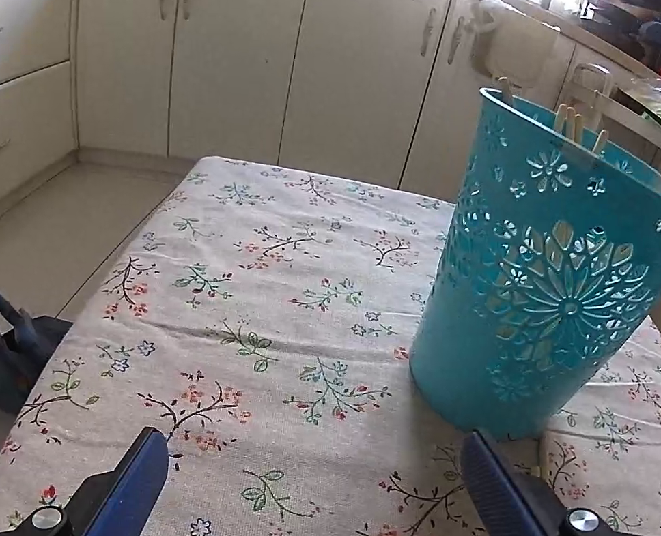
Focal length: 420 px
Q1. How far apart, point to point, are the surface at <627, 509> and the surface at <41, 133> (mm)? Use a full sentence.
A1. A straight line from the surface at <627, 509> to the surface at <41, 133> would be 1521 mm long.

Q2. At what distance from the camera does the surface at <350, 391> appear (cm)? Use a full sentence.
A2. From where the picture was taken, the surface at <350, 391> is about 22.1 cm away.

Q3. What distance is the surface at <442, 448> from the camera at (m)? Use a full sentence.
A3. The z-distance from the camera to the surface at <442, 448> is 0.200 m.

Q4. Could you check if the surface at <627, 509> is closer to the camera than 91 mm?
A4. no

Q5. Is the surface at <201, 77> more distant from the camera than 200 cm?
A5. no

